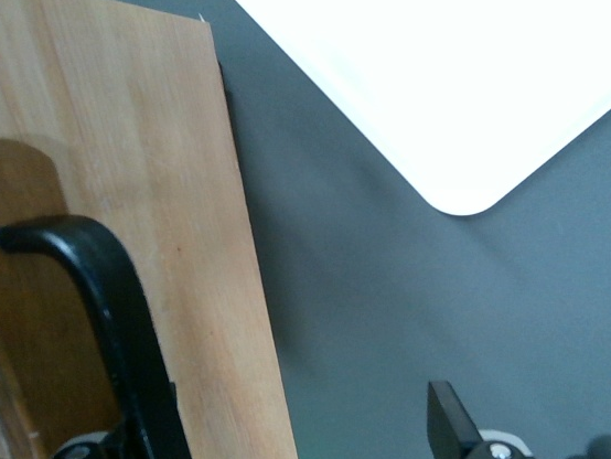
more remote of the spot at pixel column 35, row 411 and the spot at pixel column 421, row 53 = The spot at pixel column 421, row 53
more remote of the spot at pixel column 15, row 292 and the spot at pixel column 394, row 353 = The spot at pixel column 394, row 353
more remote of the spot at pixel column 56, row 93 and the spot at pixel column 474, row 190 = The spot at pixel column 474, row 190
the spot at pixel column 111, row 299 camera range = 10.8 cm
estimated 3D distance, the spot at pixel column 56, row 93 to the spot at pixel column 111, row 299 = 9.1 cm
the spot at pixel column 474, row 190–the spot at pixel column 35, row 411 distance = 28.9 cm
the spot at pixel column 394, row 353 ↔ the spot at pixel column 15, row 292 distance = 32.5 cm
